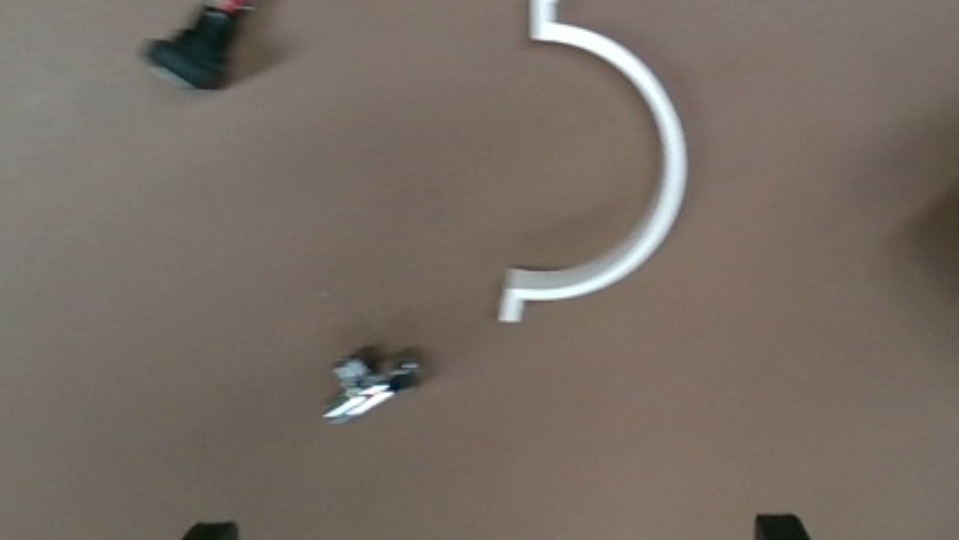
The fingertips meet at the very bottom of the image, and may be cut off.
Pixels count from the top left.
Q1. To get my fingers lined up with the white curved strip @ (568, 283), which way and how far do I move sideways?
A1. 1.6 centimetres right

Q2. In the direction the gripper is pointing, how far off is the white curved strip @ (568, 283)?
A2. approximately 35.8 centimetres

